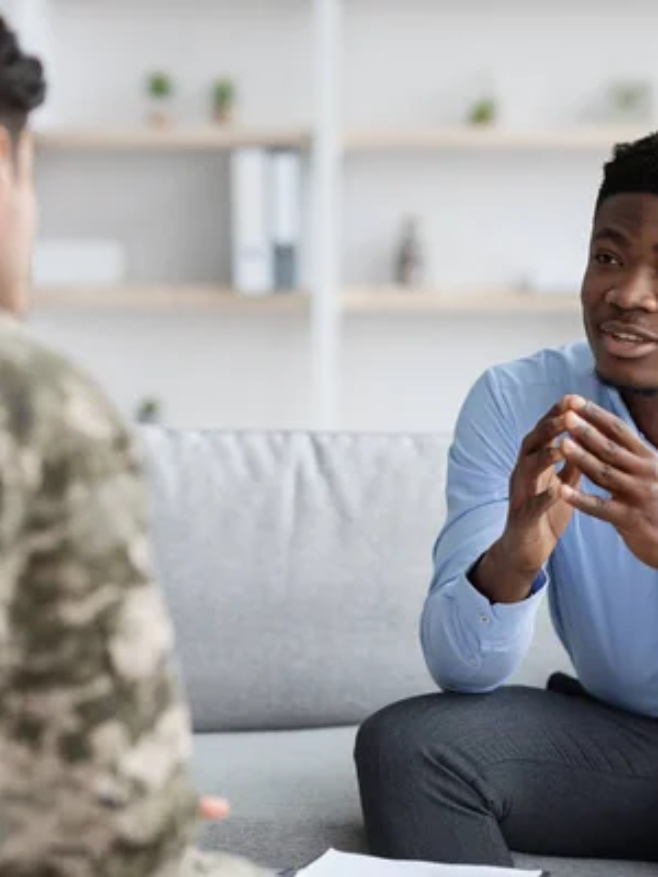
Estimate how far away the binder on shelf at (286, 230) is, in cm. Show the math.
Edges: (285, 150), (285, 292)
Actual size ≈ 38.4 cm
Size in the image = 292 - 150 = 142 px
Focal length ≈ 1740 px
Depth = focal length · actual size / size in the image = 1740 · 38.4 / 142 = 470.5 cm
